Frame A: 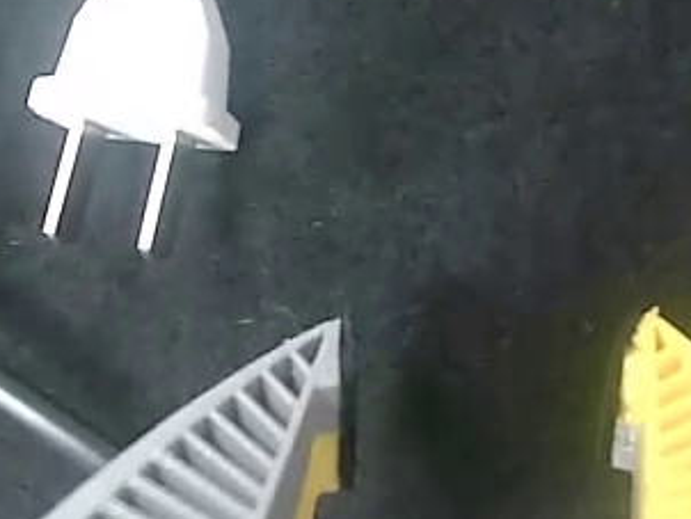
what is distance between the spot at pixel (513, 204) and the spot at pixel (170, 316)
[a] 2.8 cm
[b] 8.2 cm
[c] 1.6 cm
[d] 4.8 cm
[d] 4.8 cm
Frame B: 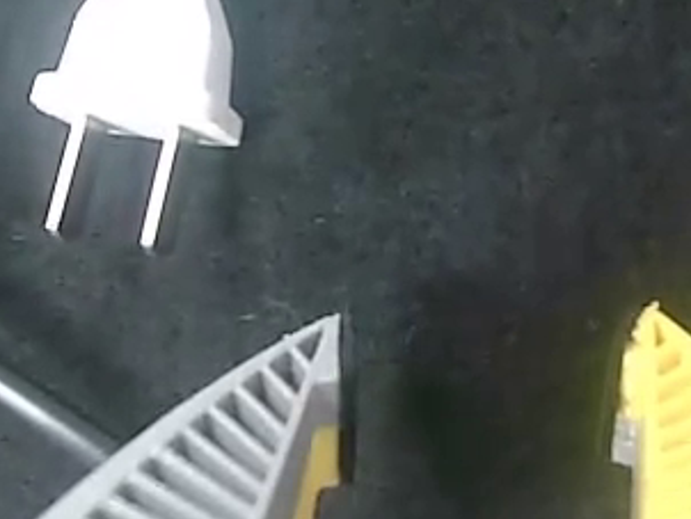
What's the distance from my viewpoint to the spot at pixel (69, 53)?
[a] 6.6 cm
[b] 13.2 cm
[b] 13.2 cm
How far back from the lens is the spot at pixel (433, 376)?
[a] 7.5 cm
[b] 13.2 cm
[b] 13.2 cm
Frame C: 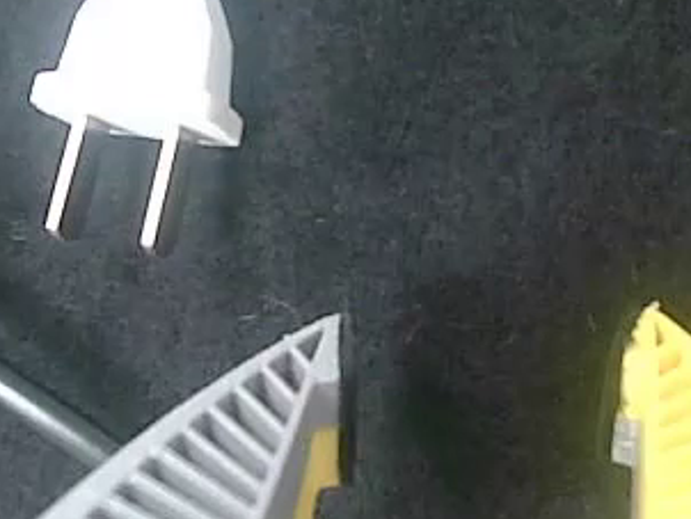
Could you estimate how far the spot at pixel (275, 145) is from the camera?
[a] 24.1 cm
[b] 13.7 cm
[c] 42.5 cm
[b] 13.7 cm
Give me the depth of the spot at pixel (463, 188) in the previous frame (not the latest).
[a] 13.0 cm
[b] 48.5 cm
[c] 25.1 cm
[a] 13.0 cm
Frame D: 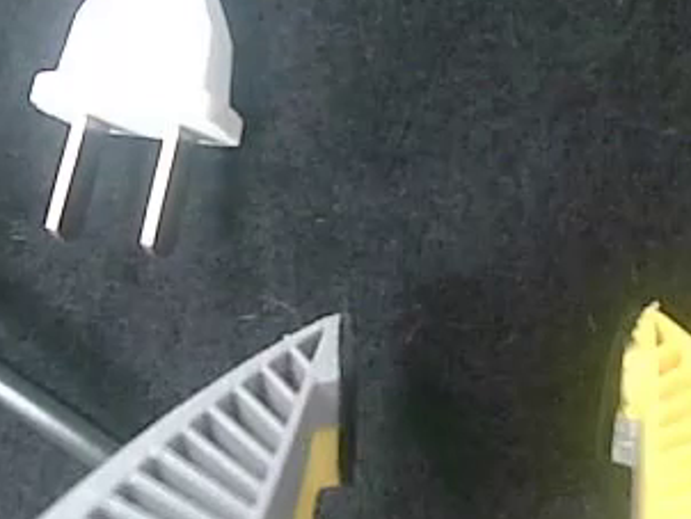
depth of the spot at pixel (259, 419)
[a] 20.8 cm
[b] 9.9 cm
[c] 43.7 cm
[b] 9.9 cm
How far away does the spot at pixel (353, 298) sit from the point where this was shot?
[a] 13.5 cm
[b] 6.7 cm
[a] 13.5 cm
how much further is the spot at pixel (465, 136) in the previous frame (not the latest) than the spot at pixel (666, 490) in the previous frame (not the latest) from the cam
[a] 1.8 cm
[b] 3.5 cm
[b] 3.5 cm
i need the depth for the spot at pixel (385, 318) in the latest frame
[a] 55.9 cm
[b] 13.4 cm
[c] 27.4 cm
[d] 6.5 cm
[b] 13.4 cm
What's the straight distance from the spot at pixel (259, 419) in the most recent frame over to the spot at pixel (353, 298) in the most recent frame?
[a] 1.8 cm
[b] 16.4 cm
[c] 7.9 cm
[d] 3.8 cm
[d] 3.8 cm
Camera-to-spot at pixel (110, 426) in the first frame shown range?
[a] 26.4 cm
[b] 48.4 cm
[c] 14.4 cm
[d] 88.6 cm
[c] 14.4 cm
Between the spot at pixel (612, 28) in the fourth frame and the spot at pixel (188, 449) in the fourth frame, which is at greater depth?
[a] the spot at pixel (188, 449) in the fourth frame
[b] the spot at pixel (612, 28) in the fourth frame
[b] the spot at pixel (612, 28) in the fourth frame
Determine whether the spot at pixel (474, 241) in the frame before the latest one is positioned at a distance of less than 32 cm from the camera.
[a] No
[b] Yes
[b] Yes
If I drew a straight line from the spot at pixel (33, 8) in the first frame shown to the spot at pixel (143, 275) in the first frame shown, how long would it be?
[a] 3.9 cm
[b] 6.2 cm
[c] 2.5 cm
[a] 3.9 cm
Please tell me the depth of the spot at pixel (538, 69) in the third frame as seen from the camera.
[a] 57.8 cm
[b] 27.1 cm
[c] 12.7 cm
[c] 12.7 cm
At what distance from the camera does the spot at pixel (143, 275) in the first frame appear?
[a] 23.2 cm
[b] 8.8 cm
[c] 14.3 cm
[c] 14.3 cm
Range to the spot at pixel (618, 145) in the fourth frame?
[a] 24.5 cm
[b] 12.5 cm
[b] 12.5 cm
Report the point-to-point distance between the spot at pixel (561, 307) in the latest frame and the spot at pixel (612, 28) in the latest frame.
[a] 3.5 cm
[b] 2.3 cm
[a] 3.5 cm
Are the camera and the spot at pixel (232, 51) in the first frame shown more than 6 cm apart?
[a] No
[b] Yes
[b] Yes
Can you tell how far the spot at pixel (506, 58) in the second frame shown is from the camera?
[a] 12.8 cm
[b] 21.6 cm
[a] 12.8 cm
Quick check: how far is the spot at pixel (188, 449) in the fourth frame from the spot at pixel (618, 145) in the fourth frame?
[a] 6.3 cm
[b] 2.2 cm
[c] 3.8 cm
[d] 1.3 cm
[a] 6.3 cm
